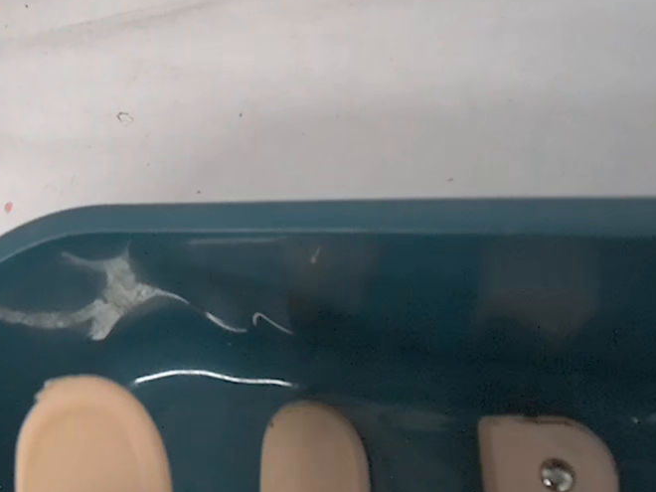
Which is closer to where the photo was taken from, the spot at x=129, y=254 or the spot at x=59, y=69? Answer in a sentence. When the spot at x=129, y=254 and the spot at x=59, y=69 are compared by distance to the camera, the closer is the spot at x=129, y=254.
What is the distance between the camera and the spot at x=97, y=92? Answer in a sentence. The spot at x=97, y=92 lies at roughly 21.2 cm from the camera.
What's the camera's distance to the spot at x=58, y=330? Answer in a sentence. The range from the camera to the spot at x=58, y=330 is 14.3 cm.
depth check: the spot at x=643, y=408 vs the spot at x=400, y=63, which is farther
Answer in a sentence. Seen from the camera, of the spot at x=643, y=408 and the spot at x=400, y=63 the further one is the spot at x=400, y=63.
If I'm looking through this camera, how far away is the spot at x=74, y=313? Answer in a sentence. By my estimate, the spot at x=74, y=313 is 14.1 cm from the camera.
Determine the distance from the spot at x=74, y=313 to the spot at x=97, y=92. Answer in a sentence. The distance of the spot at x=74, y=313 from the spot at x=97, y=92 is about 9.6 cm.
